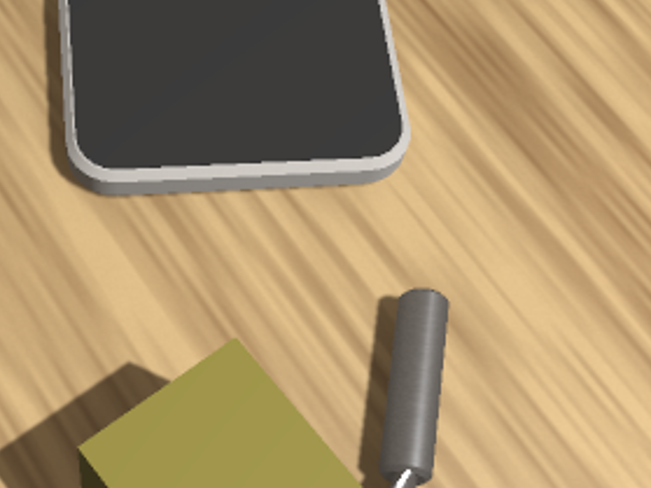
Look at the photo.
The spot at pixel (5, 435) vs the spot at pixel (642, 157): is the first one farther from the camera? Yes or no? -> no
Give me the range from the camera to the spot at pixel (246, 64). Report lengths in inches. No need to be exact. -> 9 inches, roughly.
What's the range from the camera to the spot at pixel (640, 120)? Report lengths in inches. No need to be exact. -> The depth is 10 inches.
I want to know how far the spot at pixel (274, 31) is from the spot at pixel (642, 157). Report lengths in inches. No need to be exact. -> ~3 inches
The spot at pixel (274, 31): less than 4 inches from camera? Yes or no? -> no
